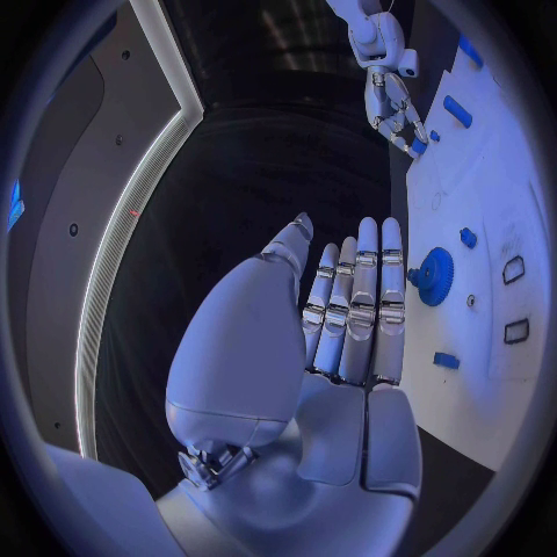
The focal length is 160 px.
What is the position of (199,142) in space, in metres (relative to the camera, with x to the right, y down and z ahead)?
(-0.697, -0.926, 1.024)

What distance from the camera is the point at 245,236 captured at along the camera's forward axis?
652 mm

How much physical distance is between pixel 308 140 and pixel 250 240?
23.85 inches

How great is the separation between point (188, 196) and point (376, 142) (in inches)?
46.29

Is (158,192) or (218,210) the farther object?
(158,192)

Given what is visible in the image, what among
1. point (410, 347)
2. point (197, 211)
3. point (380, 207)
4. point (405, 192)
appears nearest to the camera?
point (410, 347)

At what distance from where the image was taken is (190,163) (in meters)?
0.94

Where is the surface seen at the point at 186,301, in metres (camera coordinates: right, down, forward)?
(-0.422, 0.076, 0.618)

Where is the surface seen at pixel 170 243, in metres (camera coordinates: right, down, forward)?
(-0.617, -0.162, 0.732)

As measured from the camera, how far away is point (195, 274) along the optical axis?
0.65 m

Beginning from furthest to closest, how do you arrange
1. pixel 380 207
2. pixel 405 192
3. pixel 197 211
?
1. pixel 197 211
2. pixel 380 207
3. pixel 405 192

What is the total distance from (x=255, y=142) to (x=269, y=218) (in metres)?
0.54

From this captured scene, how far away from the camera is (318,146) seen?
2.459ft

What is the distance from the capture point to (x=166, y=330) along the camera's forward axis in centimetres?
59.6

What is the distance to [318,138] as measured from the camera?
77.2 centimetres

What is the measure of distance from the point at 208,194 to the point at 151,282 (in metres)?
0.51

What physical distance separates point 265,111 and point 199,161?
609 mm

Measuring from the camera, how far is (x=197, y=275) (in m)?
0.64

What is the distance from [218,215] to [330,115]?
0.94 metres

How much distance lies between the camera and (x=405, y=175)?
27.4 cm

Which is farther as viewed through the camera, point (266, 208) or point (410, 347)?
point (266, 208)

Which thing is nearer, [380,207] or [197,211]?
[380,207]

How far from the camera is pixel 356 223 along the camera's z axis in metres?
0.58
